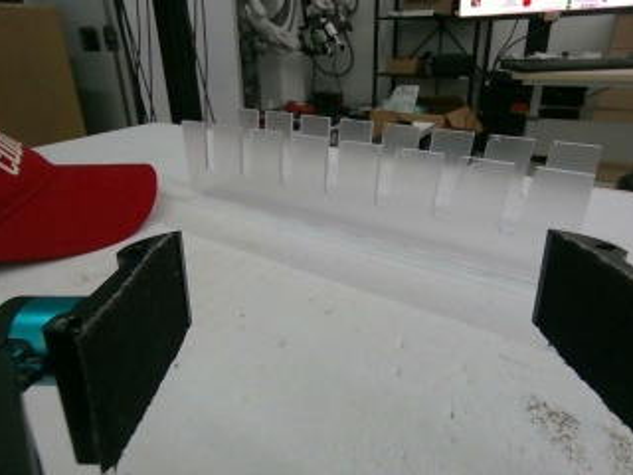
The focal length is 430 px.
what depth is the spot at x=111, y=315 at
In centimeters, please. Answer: 6.8 cm
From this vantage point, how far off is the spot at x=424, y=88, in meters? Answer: 3.317 m
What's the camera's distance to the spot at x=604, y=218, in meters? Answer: 0.322 m
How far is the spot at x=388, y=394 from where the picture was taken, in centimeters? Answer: 17.3 cm
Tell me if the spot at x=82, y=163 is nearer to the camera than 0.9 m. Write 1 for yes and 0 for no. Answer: 1
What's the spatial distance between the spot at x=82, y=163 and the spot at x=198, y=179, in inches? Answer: 7.9 in
